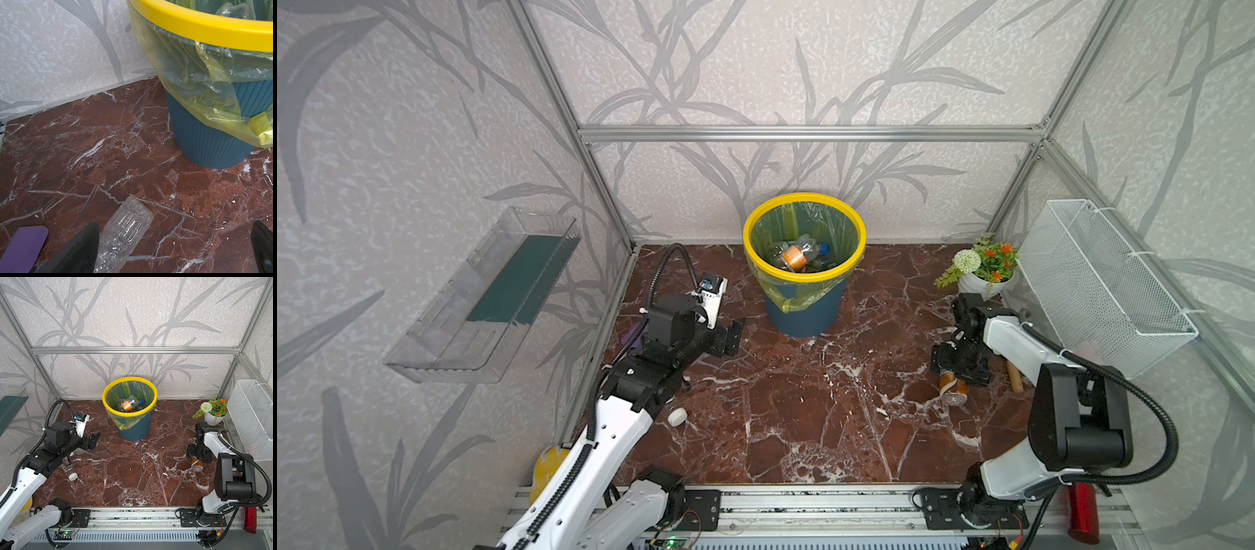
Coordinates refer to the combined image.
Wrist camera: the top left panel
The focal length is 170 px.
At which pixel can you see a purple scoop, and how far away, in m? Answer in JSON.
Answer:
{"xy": [18, 256], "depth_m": 0.345}

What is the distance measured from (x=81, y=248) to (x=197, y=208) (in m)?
0.29

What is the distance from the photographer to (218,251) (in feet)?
0.90

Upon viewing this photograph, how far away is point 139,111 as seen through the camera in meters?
0.48

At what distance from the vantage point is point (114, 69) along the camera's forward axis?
21.91 inches

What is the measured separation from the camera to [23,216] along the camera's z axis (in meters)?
0.41

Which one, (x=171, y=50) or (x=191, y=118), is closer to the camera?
(x=171, y=50)

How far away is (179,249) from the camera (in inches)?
11.53

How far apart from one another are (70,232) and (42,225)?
0.06 m

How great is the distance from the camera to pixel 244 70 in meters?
0.11

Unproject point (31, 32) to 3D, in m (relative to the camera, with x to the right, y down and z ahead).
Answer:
(-0.232, -0.224, 0.450)

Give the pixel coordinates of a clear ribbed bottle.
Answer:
(125,228)

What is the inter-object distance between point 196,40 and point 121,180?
0.32 m

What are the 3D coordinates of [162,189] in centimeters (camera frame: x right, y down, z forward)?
(5.8, 10.5, 35.5)

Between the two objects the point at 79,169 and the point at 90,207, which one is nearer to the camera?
the point at 90,207

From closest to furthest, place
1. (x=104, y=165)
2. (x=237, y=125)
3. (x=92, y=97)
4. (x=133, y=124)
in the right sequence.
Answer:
(x=237, y=125) → (x=104, y=165) → (x=133, y=124) → (x=92, y=97)

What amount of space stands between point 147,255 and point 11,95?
535 mm

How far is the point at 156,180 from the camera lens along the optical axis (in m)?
0.37

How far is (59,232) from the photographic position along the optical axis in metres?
0.37
